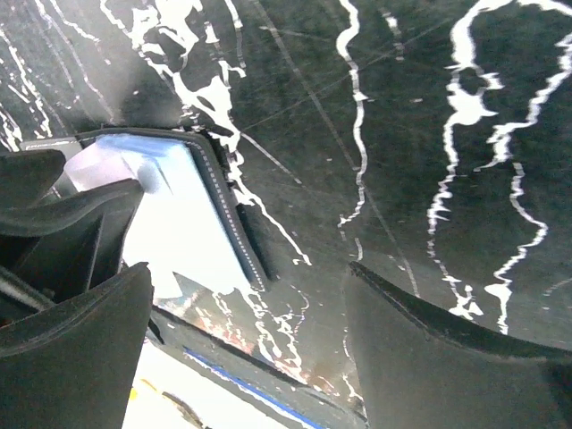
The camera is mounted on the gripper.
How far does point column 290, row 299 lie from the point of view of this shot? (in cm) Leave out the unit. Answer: 22.5
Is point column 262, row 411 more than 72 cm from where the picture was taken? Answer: No
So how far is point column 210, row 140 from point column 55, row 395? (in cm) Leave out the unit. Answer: 11.7
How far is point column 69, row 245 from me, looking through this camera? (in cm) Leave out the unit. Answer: 15.0
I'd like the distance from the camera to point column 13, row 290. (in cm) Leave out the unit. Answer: 11.7
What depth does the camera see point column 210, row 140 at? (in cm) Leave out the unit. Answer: 16.7
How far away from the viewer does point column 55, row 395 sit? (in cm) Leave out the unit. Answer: 7.2
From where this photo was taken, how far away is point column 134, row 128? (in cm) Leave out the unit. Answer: 19.2
